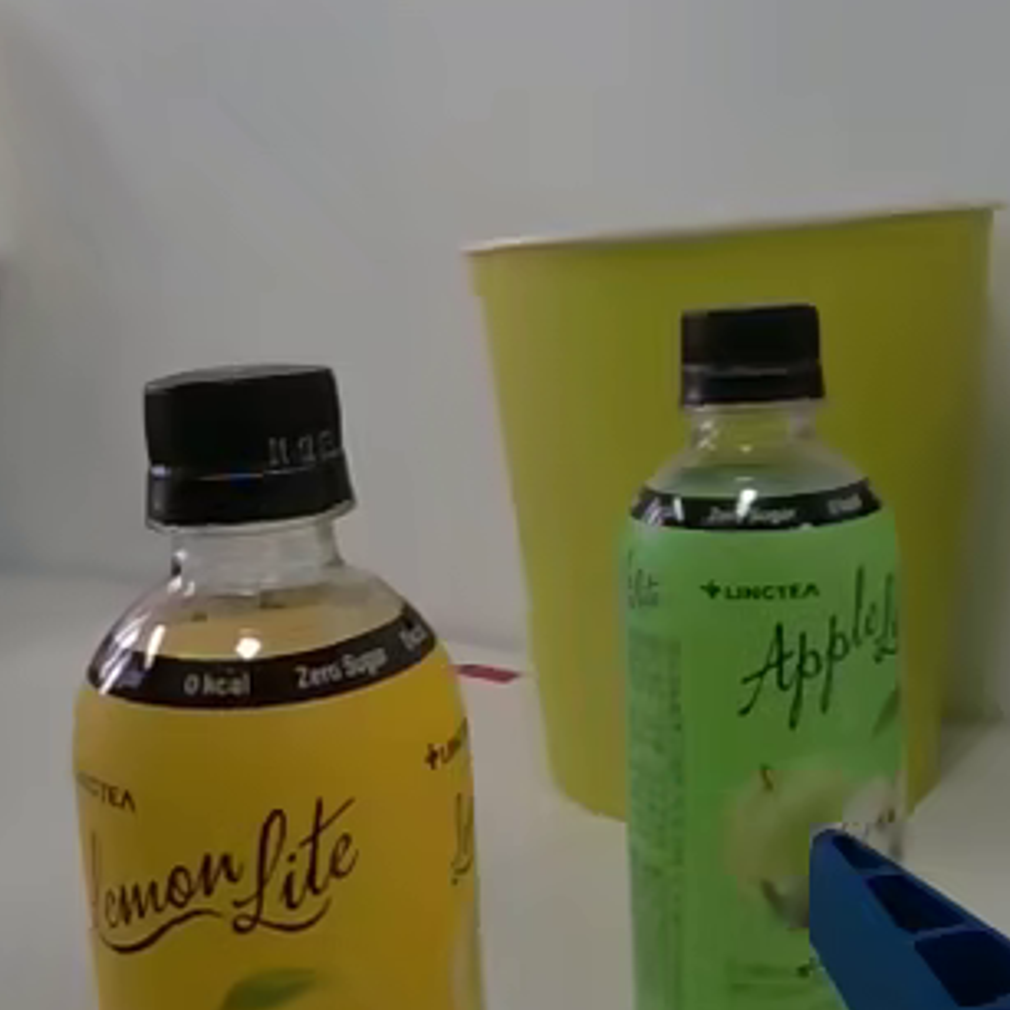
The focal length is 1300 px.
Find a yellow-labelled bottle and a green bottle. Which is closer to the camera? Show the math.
Yellow-labelled bottle: pixel (277, 794), depth ~ 17.6 cm
Green bottle: pixel (761, 597), depth ~ 27.1 cm
Depths: 17.6 < 27.1
Closer to the camera: yellow-labelled bottle
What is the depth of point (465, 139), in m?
0.712
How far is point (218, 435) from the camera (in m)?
0.187
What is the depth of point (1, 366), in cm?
106.4
